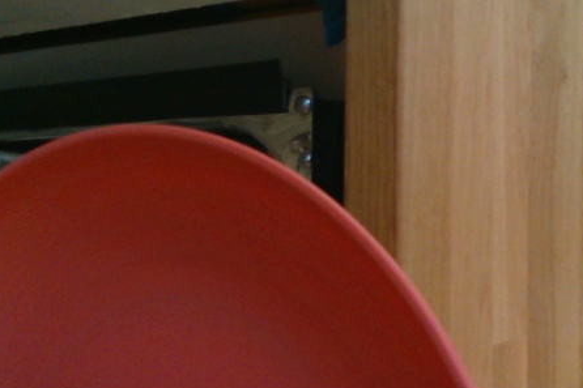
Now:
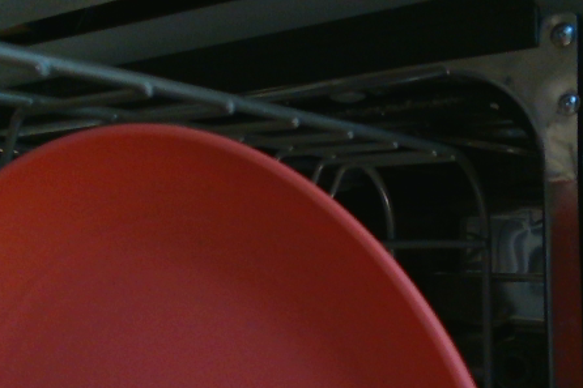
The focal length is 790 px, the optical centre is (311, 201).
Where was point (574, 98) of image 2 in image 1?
[309, 156]
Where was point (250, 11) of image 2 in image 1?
[83, 58]
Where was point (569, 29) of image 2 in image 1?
[307, 101]
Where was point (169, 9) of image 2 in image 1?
[20, 49]
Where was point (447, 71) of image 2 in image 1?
[225, 125]
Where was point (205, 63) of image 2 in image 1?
[46, 99]
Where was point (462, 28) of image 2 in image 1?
[233, 91]
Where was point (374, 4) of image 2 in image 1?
[175, 63]
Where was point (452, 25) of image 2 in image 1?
[227, 89]
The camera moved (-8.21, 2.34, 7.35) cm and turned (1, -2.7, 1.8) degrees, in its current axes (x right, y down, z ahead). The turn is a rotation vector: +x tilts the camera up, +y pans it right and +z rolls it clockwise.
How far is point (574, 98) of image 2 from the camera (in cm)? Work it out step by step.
Same point in image 1: (309, 156)
Lens distortion: small
With the camera's turn undone = (309, 156) rotated by (-1, 2.7, -1.8) degrees = (345, 169)
Parallax in x = 345 - 574 = -229 px
Pixels from centre = 345 - 311 = 34 px
Depth = (focal length * move right - pixels from centre * move ahead) / parallax = (790 * (-8.21) - 34 * 7.35) / (-229) = (-6485.9 - 249.9) / (-229) = -6735.8 / (-229) = 29.4 cm
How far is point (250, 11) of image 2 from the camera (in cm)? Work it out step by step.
Same point in image 1: (83, 58)
Lens distortion: small
With the camera's turn undone = (83, 58) rotated by (-1, 2.7, -1.8) degrees = (119, 80)
Parallax in x = 119 - 250 = -131 px
Pixels from centre = 119 - 311 = -192 px
Depth = (focal length * move right - pixels from centre * move ahead) / parallax = (790 * (-8.21) - (-192) * 7.35) / (-131) = (-6485.9 - (-1411.2)) / (-131) = -5074.7 / (-131) = 38.7 cm
